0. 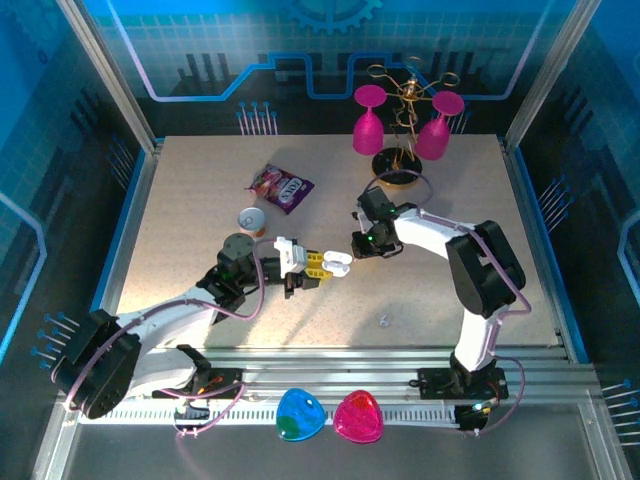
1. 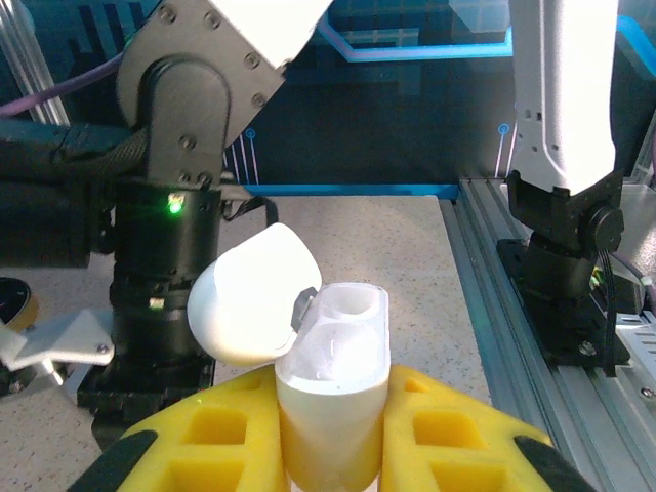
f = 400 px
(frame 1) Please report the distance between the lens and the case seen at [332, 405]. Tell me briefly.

Close to 6.4 cm.

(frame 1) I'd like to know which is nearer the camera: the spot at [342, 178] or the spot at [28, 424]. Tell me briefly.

Looks like the spot at [28, 424].

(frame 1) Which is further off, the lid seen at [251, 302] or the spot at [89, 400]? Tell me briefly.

The spot at [89, 400] is more distant.

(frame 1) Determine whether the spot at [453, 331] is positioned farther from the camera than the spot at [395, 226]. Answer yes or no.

No.

